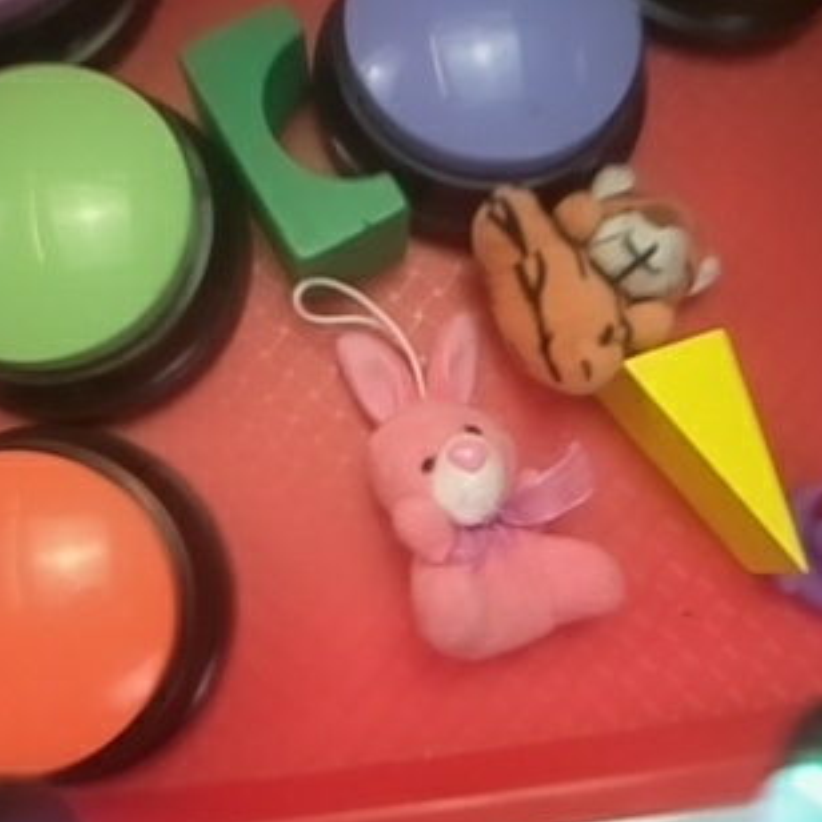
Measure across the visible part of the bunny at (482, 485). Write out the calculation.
Real size ≈ 7.7 cm
Endpoints: (435, 340), (533, 639)
Apparent size = sqrt((533 - 435)^2 + (639 - 340)^2) = 315 px
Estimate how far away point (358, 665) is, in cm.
22.3
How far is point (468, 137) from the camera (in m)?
0.198
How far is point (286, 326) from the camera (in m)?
0.227
